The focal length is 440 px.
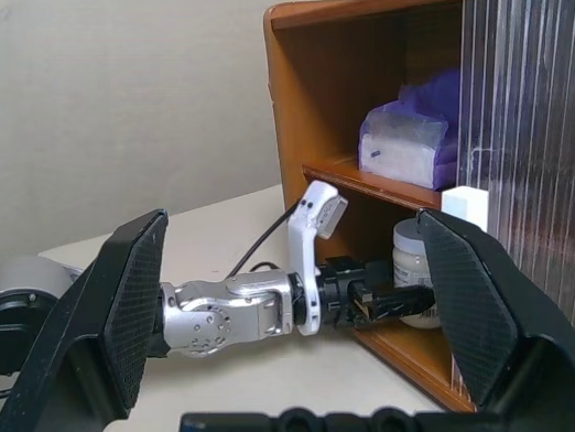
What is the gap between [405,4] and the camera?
0.251m

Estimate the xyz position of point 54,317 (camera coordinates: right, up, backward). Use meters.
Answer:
(-0.038, -0.017, -0.069)

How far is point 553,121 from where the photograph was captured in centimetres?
21.1

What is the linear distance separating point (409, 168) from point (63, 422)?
29.5cm

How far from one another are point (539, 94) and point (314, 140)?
8.18 inches

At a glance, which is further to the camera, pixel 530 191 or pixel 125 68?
pixel 125 68

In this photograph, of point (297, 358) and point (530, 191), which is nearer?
point (530, 191)

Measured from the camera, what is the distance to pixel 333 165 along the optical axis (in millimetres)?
384

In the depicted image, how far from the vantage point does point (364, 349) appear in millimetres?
380

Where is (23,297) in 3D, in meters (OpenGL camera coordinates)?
(-0.170, -0.052, -0.269)

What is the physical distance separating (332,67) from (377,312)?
21.3 centimetres

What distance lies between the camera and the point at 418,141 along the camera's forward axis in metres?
0.314

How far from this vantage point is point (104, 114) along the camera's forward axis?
821mm

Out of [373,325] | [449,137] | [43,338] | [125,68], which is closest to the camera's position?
[43,338]

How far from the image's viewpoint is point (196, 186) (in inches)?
37.15

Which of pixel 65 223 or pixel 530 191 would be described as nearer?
pixel 530 191

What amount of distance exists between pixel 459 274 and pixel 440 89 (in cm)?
26.0

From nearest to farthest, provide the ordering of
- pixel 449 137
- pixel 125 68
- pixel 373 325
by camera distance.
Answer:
pixel 449 137 < pixel 373 325 < pixel 125 68

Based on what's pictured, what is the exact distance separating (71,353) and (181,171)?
34.82 inches

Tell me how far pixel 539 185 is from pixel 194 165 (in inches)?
30.79

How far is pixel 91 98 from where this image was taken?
805mm

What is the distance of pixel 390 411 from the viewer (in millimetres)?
66

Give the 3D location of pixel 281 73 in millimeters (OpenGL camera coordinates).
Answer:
(-5, 121, -364)
